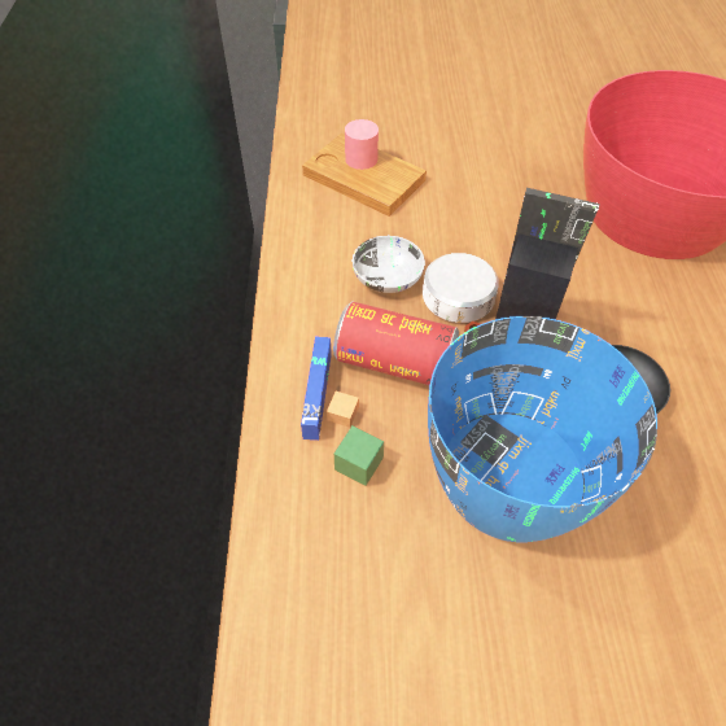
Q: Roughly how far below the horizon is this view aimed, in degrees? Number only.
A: 54
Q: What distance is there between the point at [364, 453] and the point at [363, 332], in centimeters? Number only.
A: 12.7
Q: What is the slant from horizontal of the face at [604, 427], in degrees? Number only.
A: 78
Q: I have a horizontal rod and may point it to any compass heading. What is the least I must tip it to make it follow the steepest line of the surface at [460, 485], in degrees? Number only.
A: 85
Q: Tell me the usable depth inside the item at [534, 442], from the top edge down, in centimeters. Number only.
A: 12.8
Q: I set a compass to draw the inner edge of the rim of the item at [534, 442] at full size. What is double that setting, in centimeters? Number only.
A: 18.2
